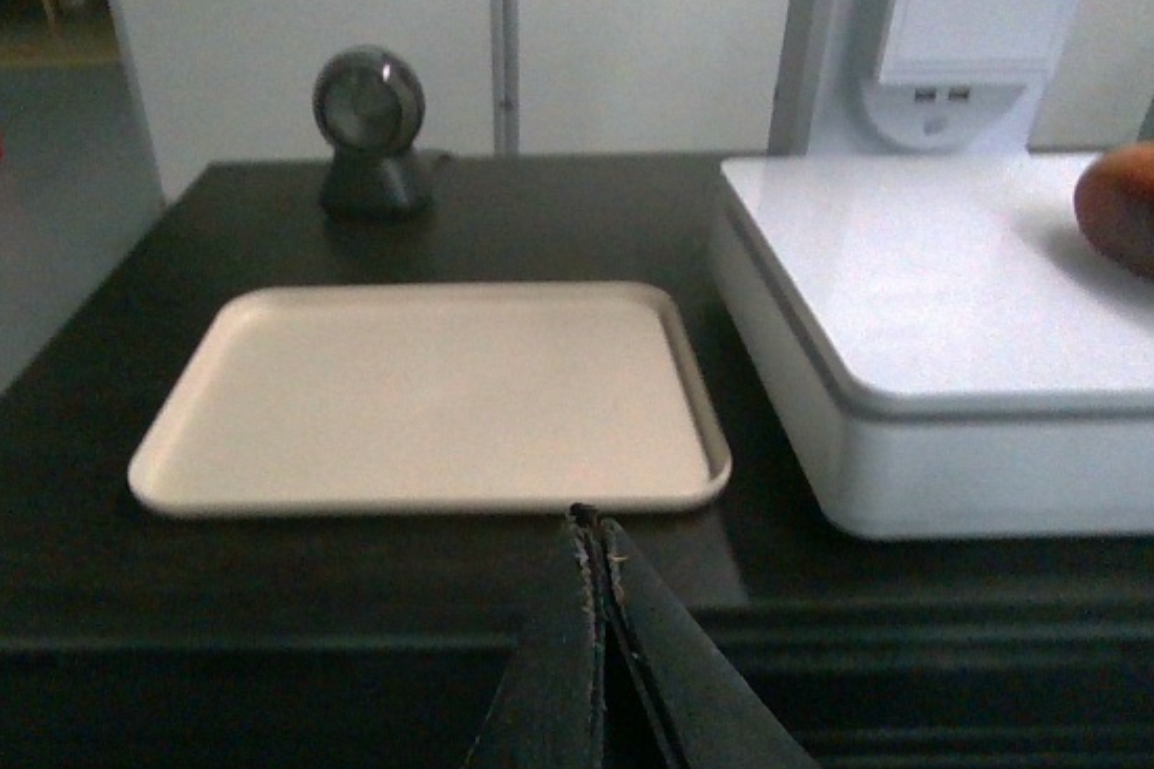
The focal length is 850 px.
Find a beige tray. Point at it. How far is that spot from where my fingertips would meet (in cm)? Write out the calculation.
Where the fingertips would meet: pixel (586, 564), depth ≈ 10.0 cm
Beige tray: pixel (396, 397), depth ≈ 49.2 cm
Forward = object depth - fingertip depth = 49.2 - 10.0 = 39.2 cm
Right of the fingertips ≈ -7.7 cm
Down from the fingertips ≈ -0.9 cm
Straight-line distance = sqrt(forward^2 + right^2 + down^2) = sqrt(39.2^2 + (-7.7)^2 + (-0.9)^2) = 40.0 cm
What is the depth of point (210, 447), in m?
0.455
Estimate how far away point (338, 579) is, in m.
0.378
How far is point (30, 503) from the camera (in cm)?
42.3
